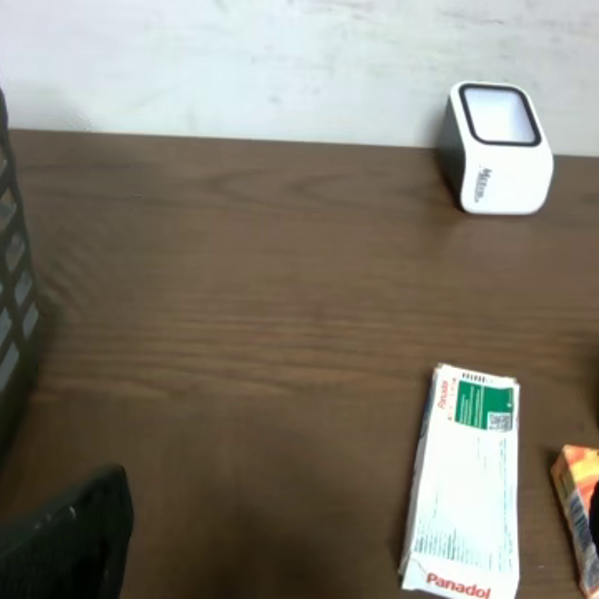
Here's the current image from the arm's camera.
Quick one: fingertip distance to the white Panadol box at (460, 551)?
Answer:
0.183m
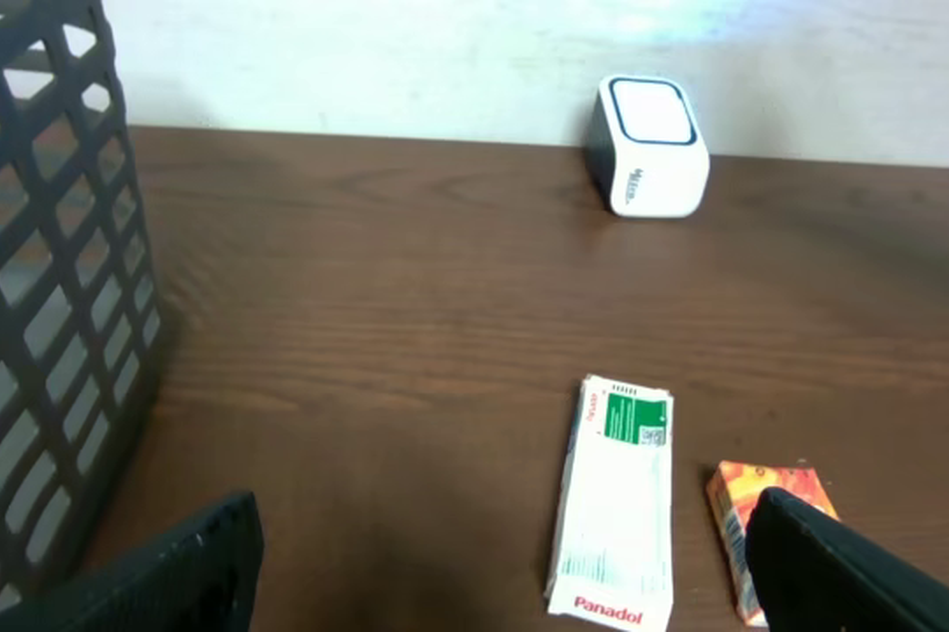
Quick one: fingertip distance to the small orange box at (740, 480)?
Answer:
0.232m
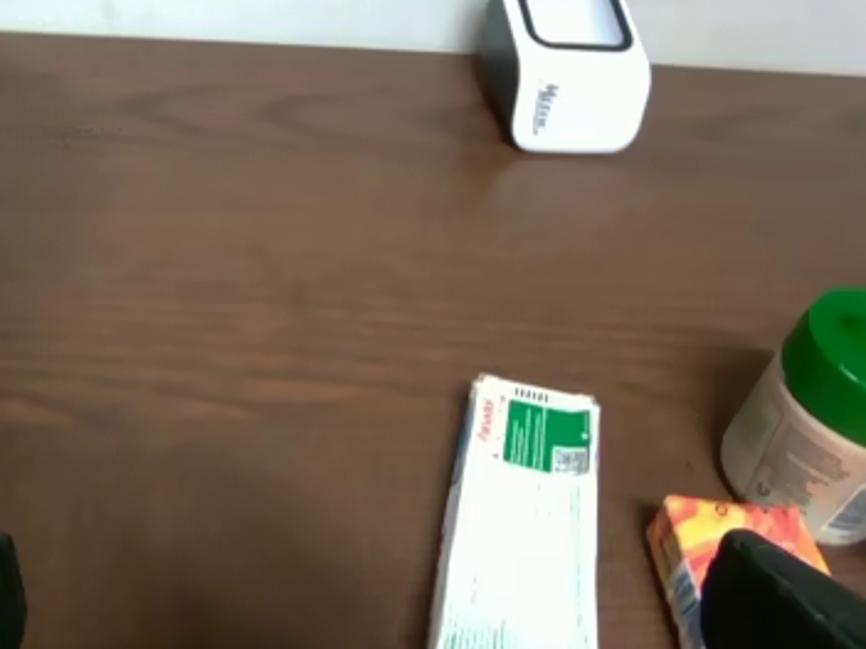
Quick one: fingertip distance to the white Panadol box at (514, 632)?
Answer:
0.183m
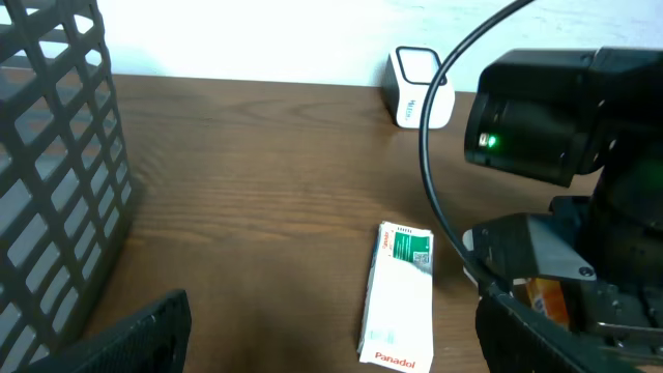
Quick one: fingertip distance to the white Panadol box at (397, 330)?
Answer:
0.183m
